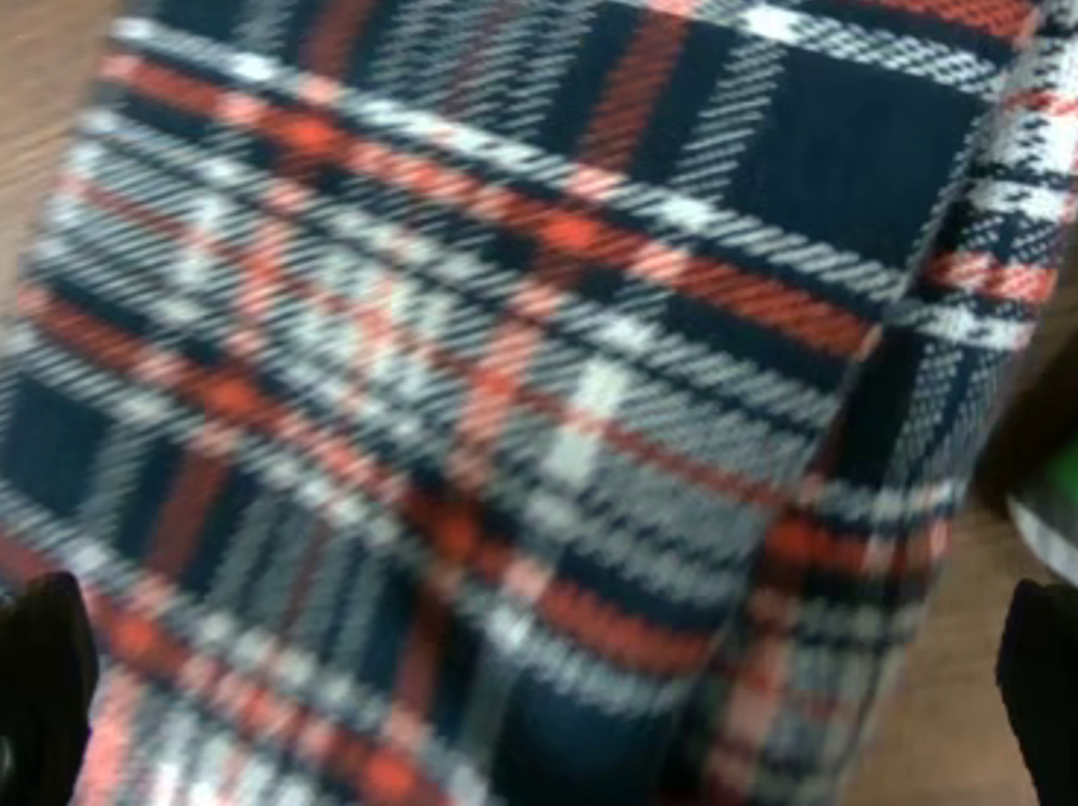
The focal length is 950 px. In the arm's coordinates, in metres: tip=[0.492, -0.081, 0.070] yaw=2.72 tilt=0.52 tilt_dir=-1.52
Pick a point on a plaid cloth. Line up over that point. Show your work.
Plaid cloth: at (609, 91)
Going straight down, the gripper lands at: (593, 594)
Error right in the picture ≈ 0.002 m
Error up in the picture ≈ 0.057 m
Picture right, in the arm's axes = (cos(yaw), sin(yaw)) = (cos(2.72), sin(2.72)) = (-0.912, 0.409)
Picture up, in the arm's axes = (-sin(yaw), cos(yaw)) = (-0.409, -0.912)
Move = error right × picture right + error up × picture up = 0.002 × (-0.912, 0.409) + 0.057 × (-0.409, -0.912) = (-0.025, -0.051) m
Goal = tip + move = (0.492, -0.081) + (-0.025, -0.051) = (0.467, -0.132) m
Length of the move = √((-0.025)² + (-0.051)²) = 0.057 m
Lined up already (within 0.02 m)? 0.057 ≥ 0.02, so no
